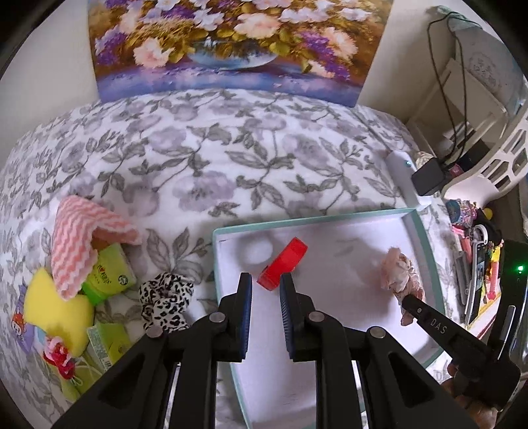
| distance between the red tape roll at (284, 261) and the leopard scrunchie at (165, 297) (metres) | 0.113 |
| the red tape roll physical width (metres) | 0.019 |
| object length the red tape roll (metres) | 0.058 |
